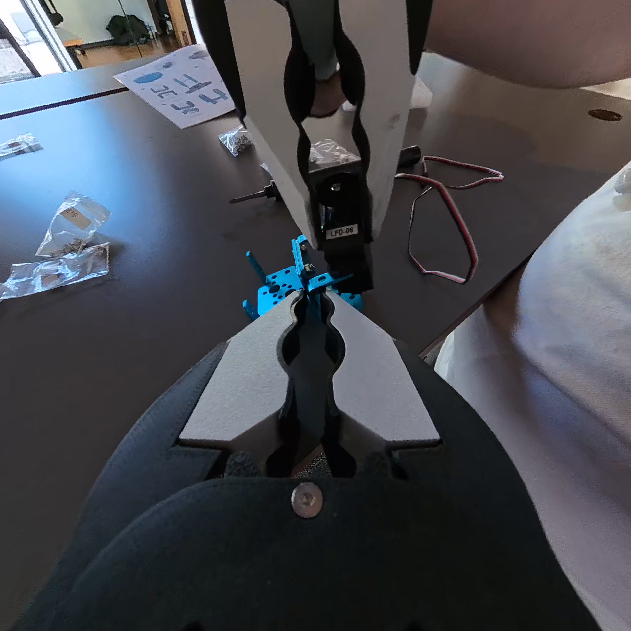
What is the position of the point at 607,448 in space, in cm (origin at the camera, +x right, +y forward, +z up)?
(13.8, 12.5, -6.3)

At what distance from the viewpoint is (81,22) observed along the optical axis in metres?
3.363

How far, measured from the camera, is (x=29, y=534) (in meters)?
0.111

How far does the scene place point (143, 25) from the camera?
143.19 inches

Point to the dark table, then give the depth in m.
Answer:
[136, 341], 0.162 m

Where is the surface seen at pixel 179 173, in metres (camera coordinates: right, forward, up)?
(-0.140, 0.272, 0.146)

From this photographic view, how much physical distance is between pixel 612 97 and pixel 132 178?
24.50 inches

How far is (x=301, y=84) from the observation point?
0.125 m

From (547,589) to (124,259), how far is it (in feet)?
0.848

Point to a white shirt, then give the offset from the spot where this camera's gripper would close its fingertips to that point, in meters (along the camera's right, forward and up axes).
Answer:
(546,375), offset (0.130, -0.005, -0.048)

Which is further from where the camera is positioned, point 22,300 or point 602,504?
point 22,300

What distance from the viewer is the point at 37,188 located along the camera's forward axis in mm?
261

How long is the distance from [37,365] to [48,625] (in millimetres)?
169

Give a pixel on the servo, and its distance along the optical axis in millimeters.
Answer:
(345, 239), 119 millimeters

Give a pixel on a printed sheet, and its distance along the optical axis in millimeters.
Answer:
[181,88], 407 millimeters

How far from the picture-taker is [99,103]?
1.272ft

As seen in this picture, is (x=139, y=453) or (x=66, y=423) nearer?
(x=139, y=453)

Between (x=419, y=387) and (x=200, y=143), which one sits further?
(x=200, y=143)

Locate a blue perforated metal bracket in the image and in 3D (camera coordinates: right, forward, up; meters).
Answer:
[277, 290], at (-0.024, 0.164, 0.016)

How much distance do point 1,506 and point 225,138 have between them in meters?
0.347

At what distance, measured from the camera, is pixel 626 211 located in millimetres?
150

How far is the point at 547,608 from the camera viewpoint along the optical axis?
3.9cm
